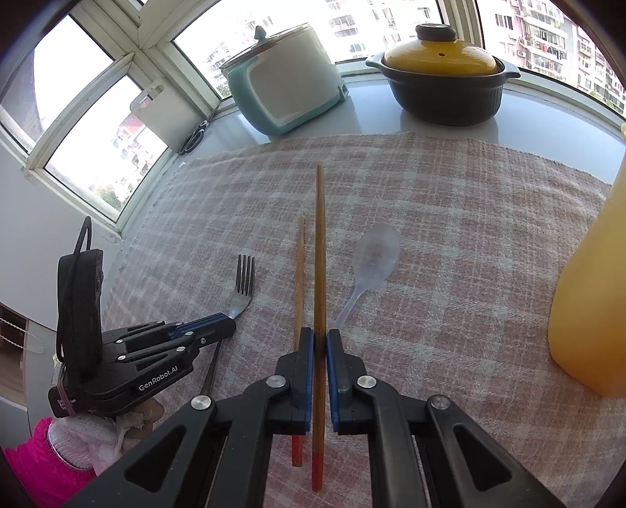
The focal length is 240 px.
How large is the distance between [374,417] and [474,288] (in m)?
0.133

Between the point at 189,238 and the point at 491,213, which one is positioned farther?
the point at 189,238

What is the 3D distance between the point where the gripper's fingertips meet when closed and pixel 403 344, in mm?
66

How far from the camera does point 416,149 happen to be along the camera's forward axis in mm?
218

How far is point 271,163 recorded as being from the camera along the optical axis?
0.998 feet

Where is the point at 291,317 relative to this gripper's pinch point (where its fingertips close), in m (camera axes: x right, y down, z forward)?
(-0.021, 0.001, 0.069)

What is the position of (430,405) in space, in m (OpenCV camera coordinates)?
(0.037, 0.043, 0.063)

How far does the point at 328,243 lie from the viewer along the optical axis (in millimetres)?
213

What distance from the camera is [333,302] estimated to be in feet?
0.618

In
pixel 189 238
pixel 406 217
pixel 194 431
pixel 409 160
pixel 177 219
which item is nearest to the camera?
pixel 194 431

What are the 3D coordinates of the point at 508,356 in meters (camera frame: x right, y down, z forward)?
(0.131, 0.057, 0.117)

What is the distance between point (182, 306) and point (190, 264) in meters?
0.058

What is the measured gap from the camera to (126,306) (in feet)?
1.103

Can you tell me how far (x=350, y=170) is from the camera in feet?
0.788

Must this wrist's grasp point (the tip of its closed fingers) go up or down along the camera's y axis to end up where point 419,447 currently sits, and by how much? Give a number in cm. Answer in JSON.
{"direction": "down", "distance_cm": 2.2}

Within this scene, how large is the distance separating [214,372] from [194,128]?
0.690 metres

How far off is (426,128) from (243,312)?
29.3 centimetres

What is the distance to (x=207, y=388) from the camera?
0.659 feet

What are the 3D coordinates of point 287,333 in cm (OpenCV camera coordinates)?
(-2.3, 5.0, 19.3)

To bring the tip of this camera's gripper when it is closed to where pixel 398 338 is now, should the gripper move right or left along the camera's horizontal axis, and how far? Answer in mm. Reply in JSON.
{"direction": "right", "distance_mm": 57}

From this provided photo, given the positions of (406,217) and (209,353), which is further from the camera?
(209,353)

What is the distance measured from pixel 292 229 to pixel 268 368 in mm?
134

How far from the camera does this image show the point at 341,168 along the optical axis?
246 mm

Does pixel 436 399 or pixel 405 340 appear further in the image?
pixel 405 340

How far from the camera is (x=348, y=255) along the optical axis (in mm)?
200

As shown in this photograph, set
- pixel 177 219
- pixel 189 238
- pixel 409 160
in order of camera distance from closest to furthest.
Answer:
pixel 409 160
pixel 189 238
pixel 177 219

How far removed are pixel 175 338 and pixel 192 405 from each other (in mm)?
139
